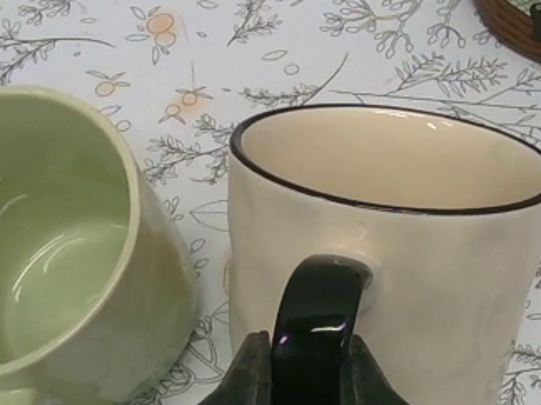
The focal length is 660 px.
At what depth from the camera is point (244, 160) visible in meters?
0.163

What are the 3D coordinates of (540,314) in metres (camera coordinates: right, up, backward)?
(0.102, -0.042, -0.239)

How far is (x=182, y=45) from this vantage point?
0.316 m

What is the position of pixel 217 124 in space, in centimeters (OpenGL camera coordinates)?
(-2.3, 3.4, -29.4)

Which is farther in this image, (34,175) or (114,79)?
(114,79)

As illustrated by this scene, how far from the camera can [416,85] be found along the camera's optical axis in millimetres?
291

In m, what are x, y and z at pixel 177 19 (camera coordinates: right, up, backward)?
(-0.043, 0.086, -0.323)

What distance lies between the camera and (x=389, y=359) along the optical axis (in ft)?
0.495

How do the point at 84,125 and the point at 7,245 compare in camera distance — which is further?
the point at 7,245

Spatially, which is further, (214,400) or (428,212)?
(428,212)

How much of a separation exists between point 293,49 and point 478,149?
0.142 metres

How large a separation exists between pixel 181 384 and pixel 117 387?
37 mm

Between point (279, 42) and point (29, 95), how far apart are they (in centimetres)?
13.8

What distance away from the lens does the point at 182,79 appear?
307mm

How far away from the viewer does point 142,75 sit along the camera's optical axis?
31.1cm

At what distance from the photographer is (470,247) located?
144 millimetres

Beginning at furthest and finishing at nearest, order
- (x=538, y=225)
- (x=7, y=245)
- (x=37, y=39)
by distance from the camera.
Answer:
(x=37, y=39), (x=7, y=245), (x=538, y=225)

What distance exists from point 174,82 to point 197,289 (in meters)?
0.106

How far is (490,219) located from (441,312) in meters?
0.024

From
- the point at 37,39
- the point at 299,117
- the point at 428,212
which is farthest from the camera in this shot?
the point at 37,39

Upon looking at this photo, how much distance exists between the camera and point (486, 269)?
0.492ft

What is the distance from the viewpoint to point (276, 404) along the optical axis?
118mm
